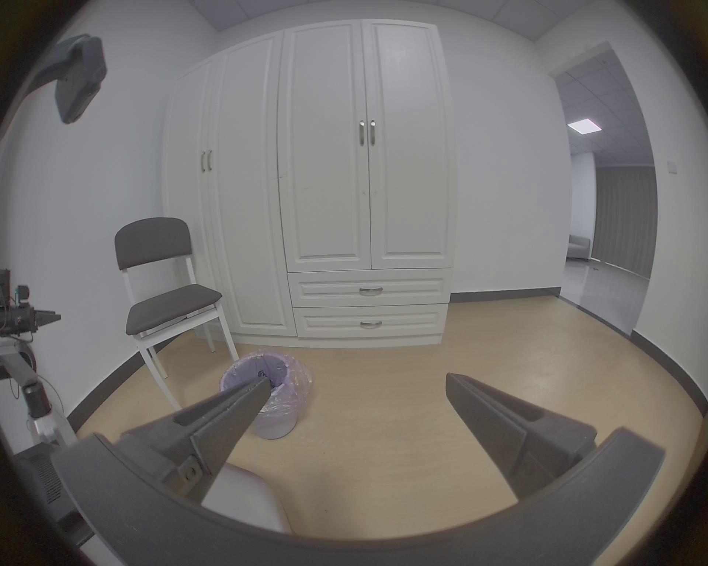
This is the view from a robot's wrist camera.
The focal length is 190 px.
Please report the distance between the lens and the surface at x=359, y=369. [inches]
Approximately 34.2 in
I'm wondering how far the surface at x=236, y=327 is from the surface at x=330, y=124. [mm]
Approximately 1162 mm
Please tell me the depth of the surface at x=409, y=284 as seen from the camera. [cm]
Approximately 88.8 cm
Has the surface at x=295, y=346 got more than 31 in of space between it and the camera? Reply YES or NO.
YES
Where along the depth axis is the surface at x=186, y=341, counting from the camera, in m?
Approximately 1.029 m
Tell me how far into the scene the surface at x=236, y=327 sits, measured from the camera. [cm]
Approximately 101.2 cm
